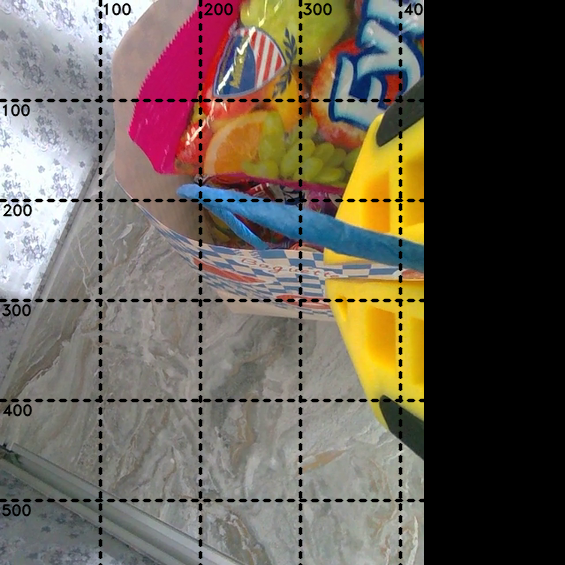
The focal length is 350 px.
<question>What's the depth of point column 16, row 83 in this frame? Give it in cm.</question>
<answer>Roughly 48.5 cm</answer>
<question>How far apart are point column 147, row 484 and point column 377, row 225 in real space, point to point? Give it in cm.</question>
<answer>Roughly 42.4 cm</answer>
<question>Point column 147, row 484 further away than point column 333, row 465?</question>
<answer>Yes</answer>
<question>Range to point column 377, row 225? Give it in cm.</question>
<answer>Roughly 6.9 cm</answer>
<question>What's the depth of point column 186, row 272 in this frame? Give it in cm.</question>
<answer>Roughly 47.7 cm</answer>
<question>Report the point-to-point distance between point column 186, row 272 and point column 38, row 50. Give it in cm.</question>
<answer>Roughly 39.7 cm</answer>
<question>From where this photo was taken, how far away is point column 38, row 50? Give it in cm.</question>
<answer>Roughly 50.4 cm</answer>
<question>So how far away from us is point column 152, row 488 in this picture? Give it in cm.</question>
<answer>Roughly 39.2 cm</answer>
